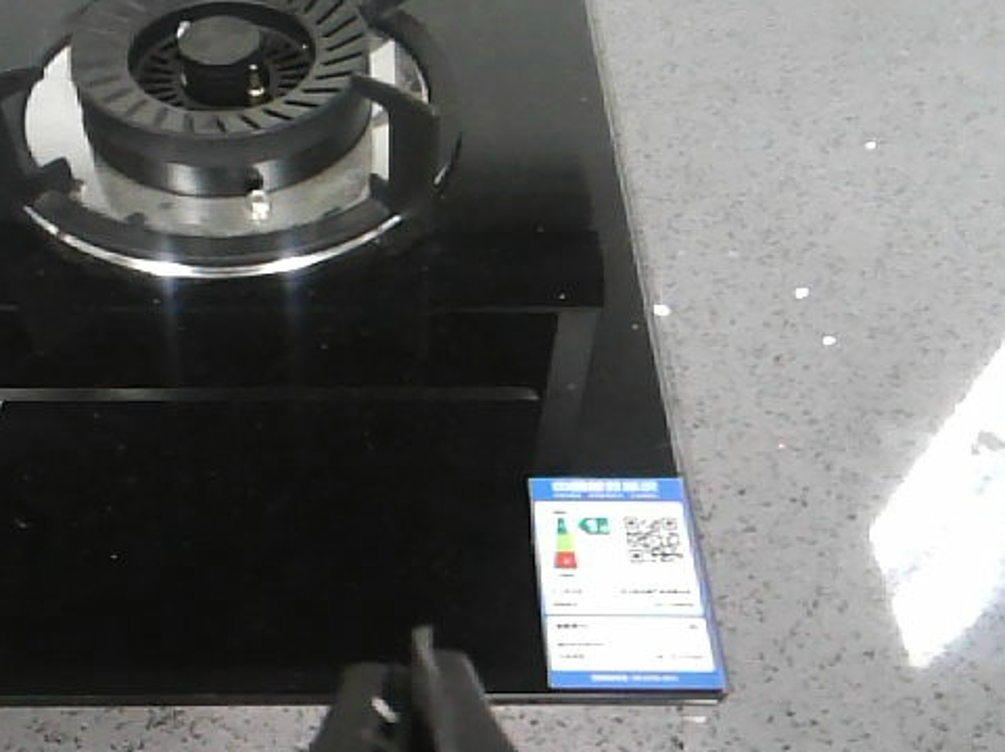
How wide does the hand have to open to take the blue-and-white label, in centimetres? Answer in JSON.

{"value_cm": 4.7}

